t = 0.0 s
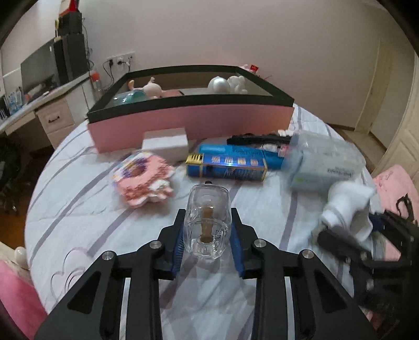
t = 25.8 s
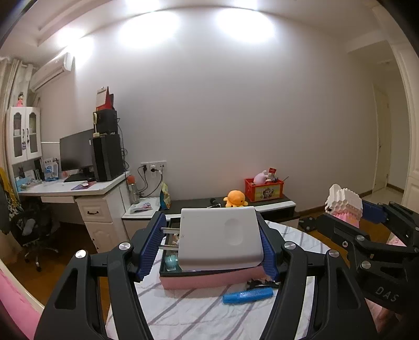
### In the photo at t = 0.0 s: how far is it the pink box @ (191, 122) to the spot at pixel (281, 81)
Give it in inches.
approximately 64.0 inches

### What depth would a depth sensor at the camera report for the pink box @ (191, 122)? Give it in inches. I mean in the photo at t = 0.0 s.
approximately 7.2 inches

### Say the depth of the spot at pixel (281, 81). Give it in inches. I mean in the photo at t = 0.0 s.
approximately 51.7 inches

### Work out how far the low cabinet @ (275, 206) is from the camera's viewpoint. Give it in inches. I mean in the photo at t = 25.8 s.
approximately 47.7 inches

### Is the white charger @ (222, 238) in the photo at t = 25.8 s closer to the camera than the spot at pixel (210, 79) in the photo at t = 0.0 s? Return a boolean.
true

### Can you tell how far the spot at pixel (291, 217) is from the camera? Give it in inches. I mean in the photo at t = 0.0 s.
approximately 4.9 inches

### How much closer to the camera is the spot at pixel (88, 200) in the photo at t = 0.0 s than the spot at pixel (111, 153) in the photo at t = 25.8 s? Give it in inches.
39.7 inches

